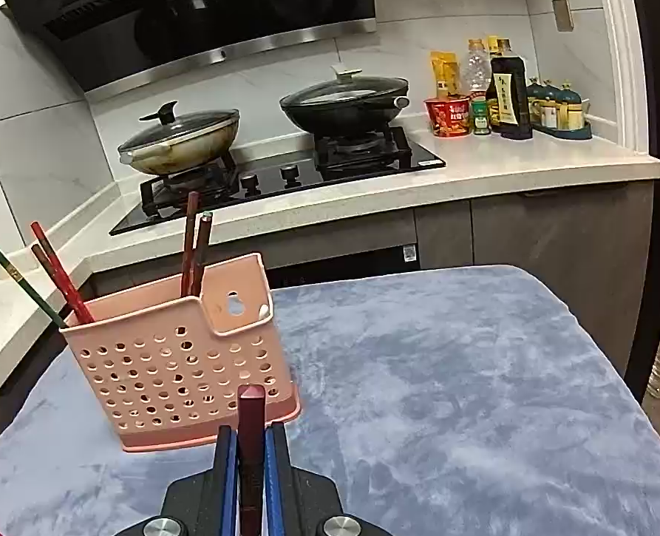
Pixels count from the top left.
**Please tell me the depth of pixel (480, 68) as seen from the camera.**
Approximately 1235 mm

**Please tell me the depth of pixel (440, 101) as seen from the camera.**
Approximately 1192 mm

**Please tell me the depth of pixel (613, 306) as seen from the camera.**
Approximately 1014 mm

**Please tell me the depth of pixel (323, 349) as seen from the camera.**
Approximately 495 mm

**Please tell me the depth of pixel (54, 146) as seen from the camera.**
Approximately 1031 mm

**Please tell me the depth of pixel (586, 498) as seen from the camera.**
Approximately 261 mm

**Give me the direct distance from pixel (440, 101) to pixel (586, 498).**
Approximately 1123 mm

